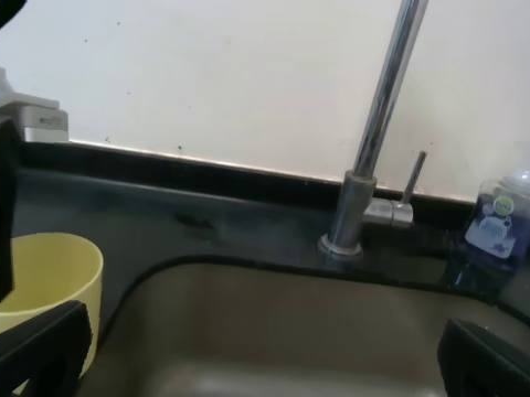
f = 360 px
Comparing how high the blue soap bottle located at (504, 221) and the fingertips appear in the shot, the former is higher.
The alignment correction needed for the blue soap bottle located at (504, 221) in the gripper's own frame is 28.4 cm right and 15.0 cm down.
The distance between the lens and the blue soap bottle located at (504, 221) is 43.5 cm.
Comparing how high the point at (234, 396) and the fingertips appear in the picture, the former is lower.
